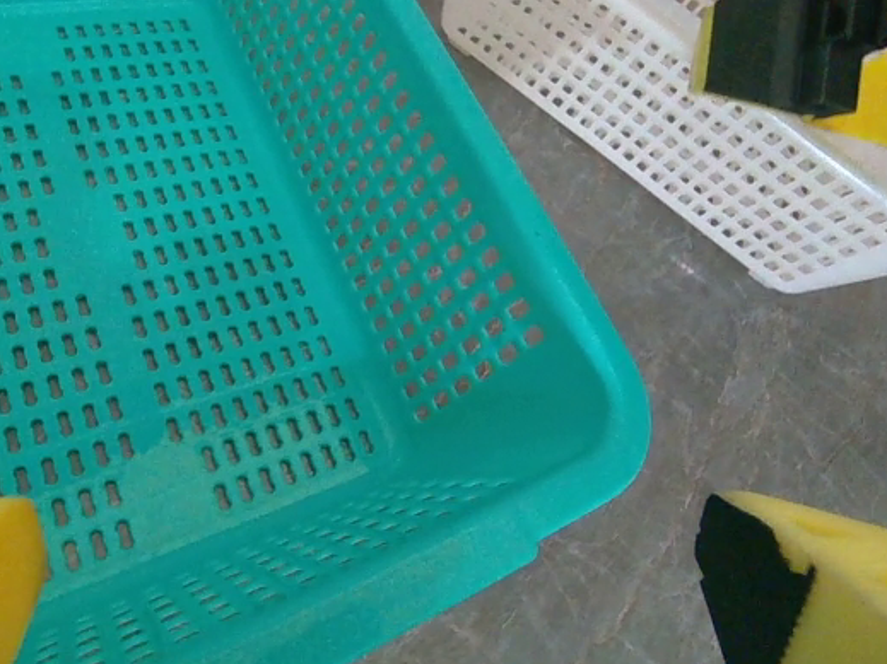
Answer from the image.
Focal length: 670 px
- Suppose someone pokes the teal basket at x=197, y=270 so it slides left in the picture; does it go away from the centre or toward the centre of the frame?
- Away from the centre
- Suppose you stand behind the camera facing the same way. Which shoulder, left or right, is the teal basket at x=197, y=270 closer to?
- Left
